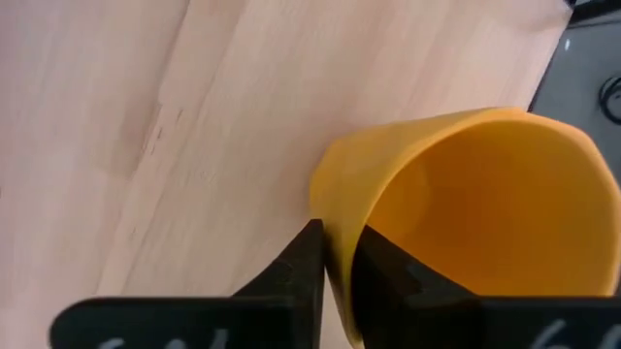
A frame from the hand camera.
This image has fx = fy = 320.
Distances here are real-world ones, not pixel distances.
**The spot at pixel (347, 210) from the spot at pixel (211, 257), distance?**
I get 10.1 centimetres.

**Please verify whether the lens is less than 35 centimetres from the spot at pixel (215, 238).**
Yes

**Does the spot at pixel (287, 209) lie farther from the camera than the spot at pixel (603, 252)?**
Yes

